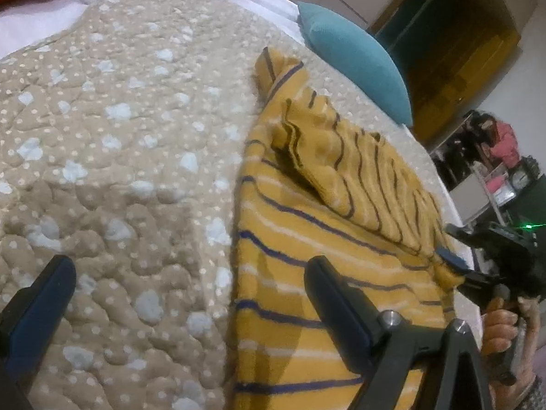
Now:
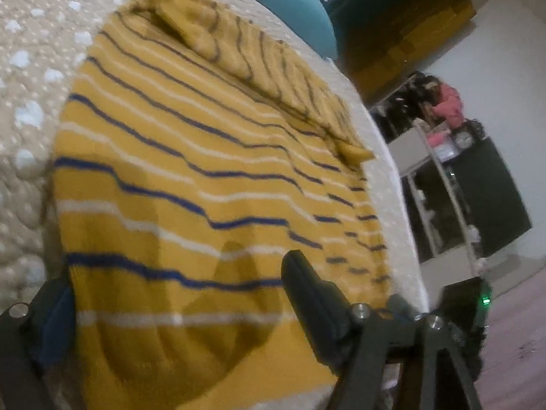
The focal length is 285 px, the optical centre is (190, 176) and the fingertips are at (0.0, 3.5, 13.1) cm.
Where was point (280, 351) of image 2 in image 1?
out of view
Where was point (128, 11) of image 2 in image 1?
[257, 166]
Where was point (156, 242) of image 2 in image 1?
out of view
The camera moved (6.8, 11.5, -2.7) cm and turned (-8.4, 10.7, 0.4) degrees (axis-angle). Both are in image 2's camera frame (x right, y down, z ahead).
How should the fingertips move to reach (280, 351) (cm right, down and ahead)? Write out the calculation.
Match in image 1: out of view, so can't triangulate
Depth ≈ 12.7 cm
Right of the camera ≈ 4.9 cm
Down from the camera ≈ 9.4 cm
Offset = (right, down, depth) - fingertips = (4.9, 9.4, 12.7) - (0.0, 3.5, 13.1) = (4.9, 5.9, -0.4) cm
Between the fingers? no
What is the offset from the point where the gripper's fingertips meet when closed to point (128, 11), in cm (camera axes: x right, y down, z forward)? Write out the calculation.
Match in image 1: (257, 166)
Lens distortion: too large to triangulate
Depth ≈ 22.4 cm
Right of the camera ≈ -5.7 cm
Down from the camera ≈ -15.0 cm
Offset = (right, down, depth) - fingertips = (-5.7, -15.0, 22.4) - (0.0, 3.5, 13.1) = (-5.7, -18.5, 9.3) cm
Between the fingers? no
